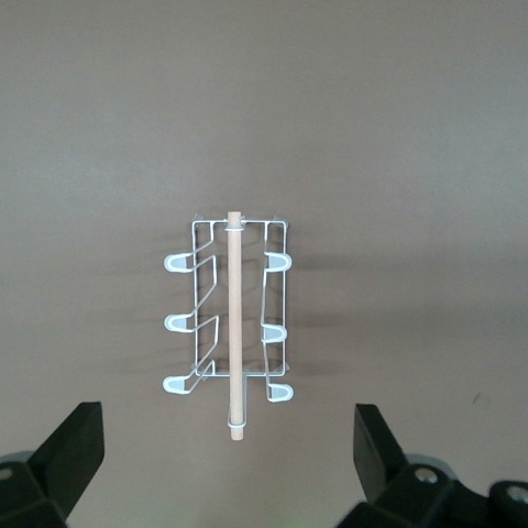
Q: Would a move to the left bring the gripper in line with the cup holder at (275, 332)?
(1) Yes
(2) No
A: 2
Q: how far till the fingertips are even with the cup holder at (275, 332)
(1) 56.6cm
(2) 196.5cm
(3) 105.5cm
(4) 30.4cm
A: 4
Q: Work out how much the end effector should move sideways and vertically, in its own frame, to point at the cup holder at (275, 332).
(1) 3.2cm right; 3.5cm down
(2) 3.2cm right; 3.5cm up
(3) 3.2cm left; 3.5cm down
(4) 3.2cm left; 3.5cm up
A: 1
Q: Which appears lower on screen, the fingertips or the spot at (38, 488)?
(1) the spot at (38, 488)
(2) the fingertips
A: 1
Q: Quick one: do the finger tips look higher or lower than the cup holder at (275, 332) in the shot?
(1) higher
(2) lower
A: 2
